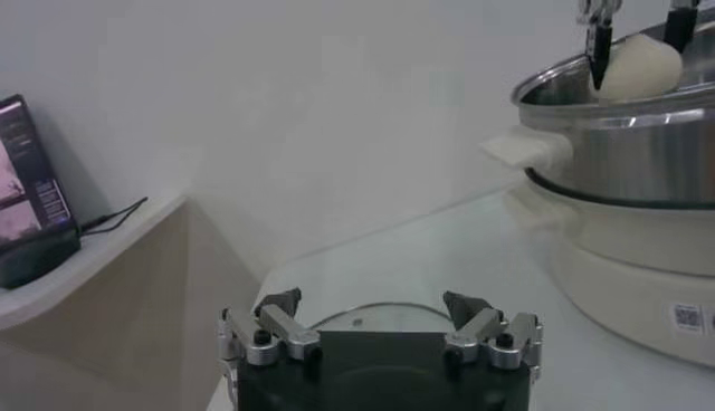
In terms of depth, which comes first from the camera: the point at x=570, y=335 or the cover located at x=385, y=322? The point at x=570, y=335.
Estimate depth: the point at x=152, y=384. Roughly 84.7 cm.
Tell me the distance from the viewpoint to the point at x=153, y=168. Roughly 67.0 cm.
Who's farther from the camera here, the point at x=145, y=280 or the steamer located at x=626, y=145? The point at x=145, y=280.
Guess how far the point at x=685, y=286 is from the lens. Roughly 25.9 cm.
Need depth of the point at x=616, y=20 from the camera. Roughly 57.7 cm.
